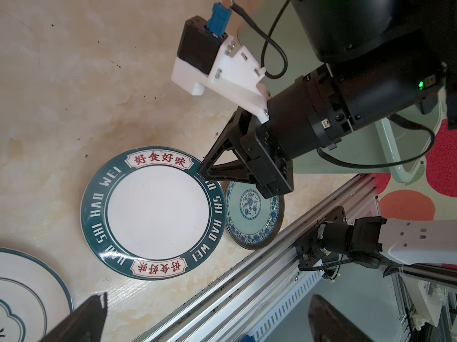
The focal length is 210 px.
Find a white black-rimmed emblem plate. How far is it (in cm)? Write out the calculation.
Position in the image: (152, 212)
Edges: (80, 213), (224, 213)
Apparent size = 224 − 80 = 144 px
Physical size ≈ 18.6 cm
Distance = focal length × physical size ÷ apparent size = 210 × 18.6 ÷ 144 = 27.1 cm
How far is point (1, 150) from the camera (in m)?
0.232
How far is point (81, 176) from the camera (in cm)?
26.9
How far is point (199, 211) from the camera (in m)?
0.311
